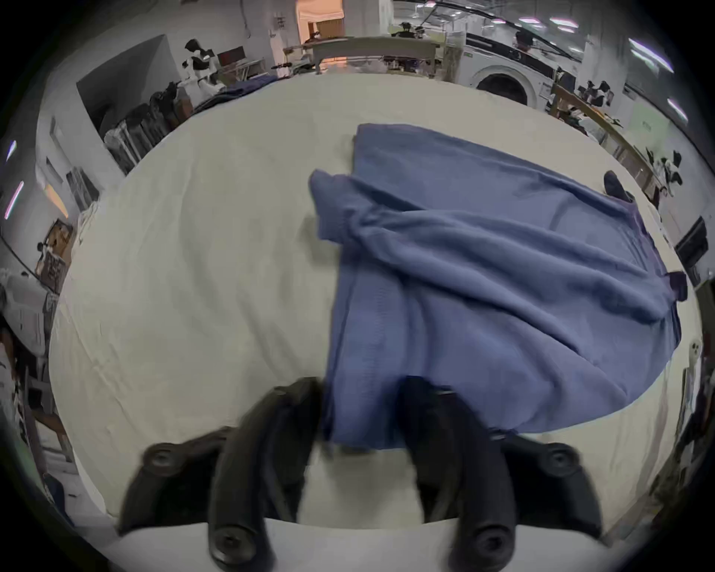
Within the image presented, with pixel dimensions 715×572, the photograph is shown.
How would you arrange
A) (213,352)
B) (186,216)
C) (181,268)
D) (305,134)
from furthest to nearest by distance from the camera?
(305,134) > (186,216) > (181,268) > (213,352)

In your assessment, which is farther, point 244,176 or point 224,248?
point 244,176

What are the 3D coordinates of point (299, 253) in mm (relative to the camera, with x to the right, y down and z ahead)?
(-46, -26, 163)

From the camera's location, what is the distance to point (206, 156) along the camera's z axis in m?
0.255

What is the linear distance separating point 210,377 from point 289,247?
0.120 metres

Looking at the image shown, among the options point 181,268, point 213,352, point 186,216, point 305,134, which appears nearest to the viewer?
point 213,352

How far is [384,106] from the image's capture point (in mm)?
301

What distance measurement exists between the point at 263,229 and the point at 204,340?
106mm

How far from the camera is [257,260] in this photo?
0.523 feet

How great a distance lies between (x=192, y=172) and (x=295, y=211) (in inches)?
9.47

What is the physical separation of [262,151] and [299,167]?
0.292ft

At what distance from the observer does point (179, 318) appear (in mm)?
139

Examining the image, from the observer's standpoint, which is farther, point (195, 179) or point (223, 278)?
point (195, 179)

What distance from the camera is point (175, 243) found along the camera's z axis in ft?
0.572

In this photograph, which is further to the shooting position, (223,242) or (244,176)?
(244,176)

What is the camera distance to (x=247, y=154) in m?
0.237

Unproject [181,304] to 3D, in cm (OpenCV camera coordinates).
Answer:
(-15.5, 1.5, 14.4)

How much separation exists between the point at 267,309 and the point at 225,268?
0.190 feet

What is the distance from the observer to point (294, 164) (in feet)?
0.696

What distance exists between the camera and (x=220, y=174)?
0.723ft

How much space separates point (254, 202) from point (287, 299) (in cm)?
11.6

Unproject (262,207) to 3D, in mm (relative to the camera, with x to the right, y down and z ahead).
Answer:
(-92, -77, 184)

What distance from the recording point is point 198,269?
158mm
